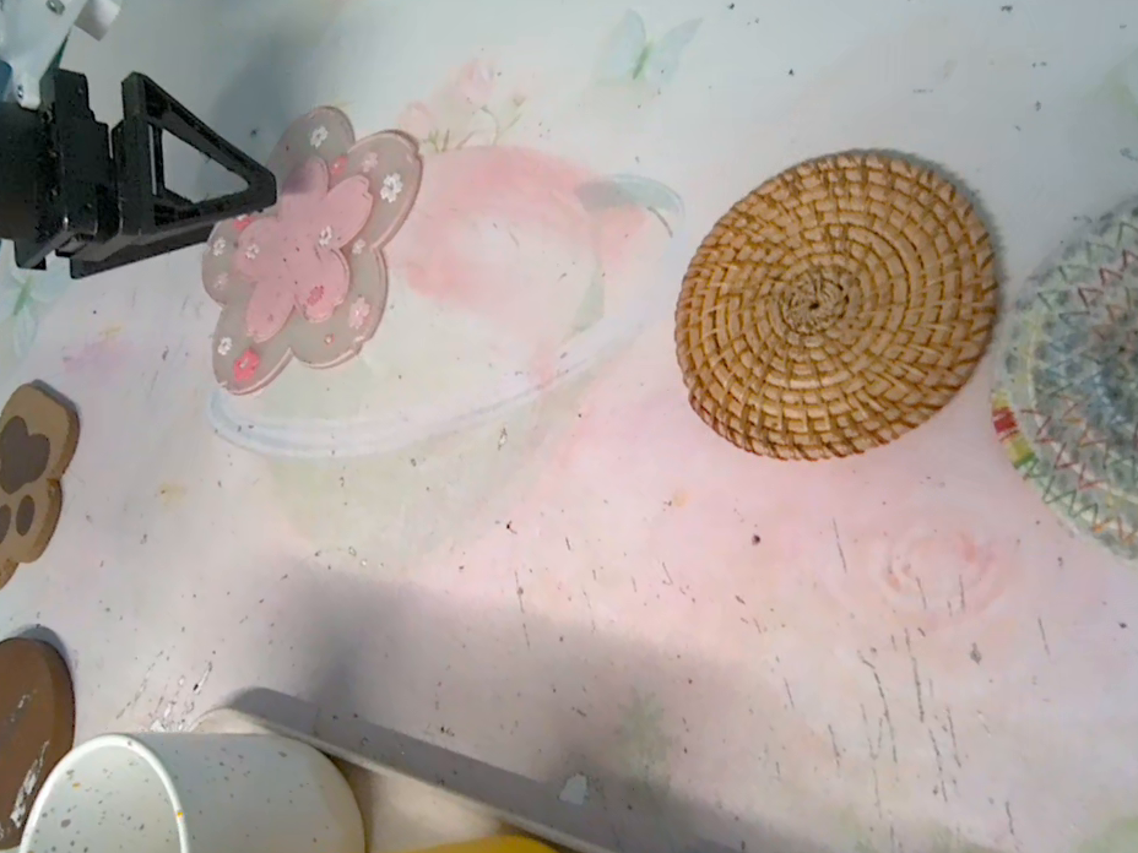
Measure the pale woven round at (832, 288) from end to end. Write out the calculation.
Real size ≈ 10.7 cm
Opposite edges: (807, 162), (865, 450)
Apparent size = √((865 − 807)² + (450 − 162)²) = 294 px
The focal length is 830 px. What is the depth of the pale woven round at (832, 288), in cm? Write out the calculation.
Distance from the camera = focal length × real size ÷ apparent size = 830 × 10.7 ÷ 294 = 30.2 cm
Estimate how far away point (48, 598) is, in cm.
49.9
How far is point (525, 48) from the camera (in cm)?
40.2
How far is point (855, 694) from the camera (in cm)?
26.2
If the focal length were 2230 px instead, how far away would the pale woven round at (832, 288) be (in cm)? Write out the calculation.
Distance from the camera = focal length × real size ÷ apparent size = 2230 × 10.7 ÷ 294 = 81.2 cm
